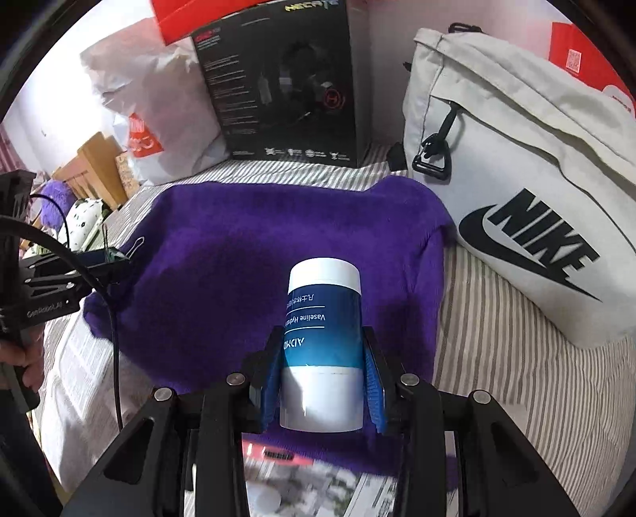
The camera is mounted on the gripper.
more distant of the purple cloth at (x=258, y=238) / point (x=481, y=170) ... purple cloth at (x=258, y=238)
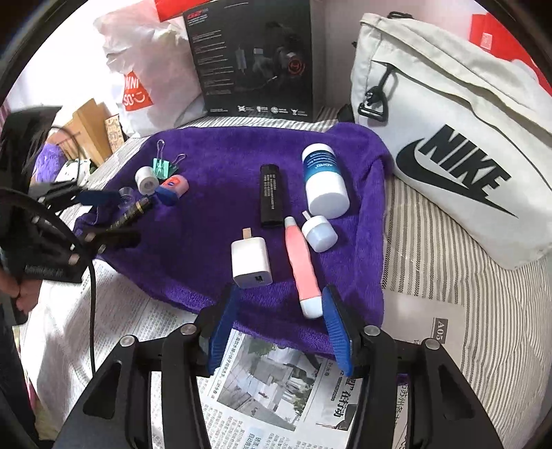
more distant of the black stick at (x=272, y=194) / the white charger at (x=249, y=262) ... black stick
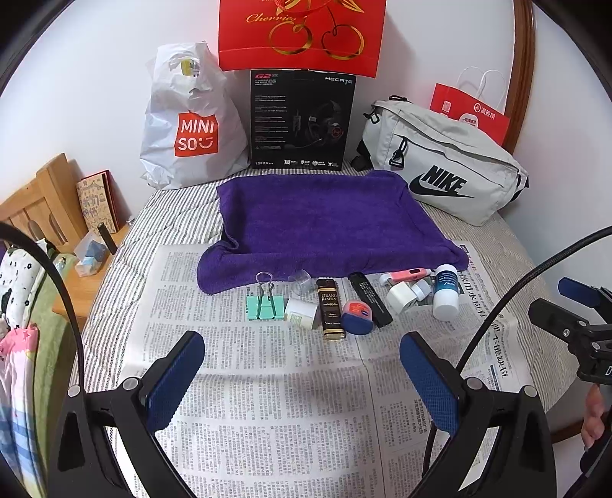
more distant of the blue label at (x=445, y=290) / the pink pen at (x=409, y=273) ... pink pen
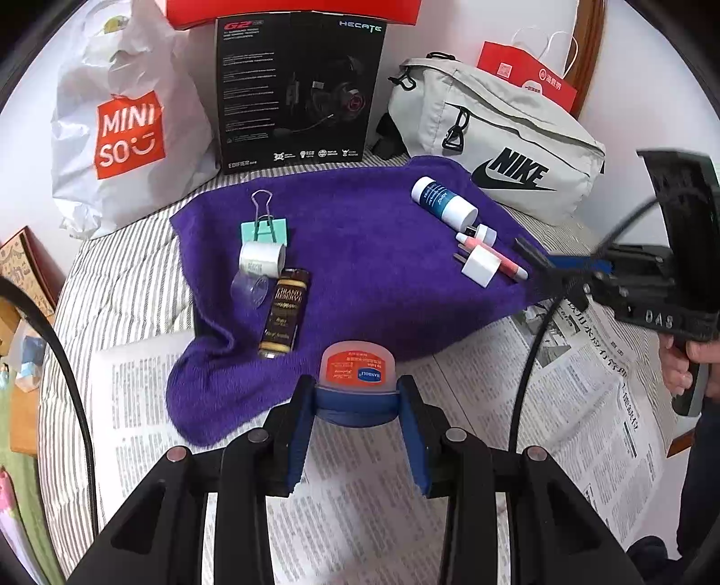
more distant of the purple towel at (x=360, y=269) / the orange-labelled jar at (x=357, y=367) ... purple towel
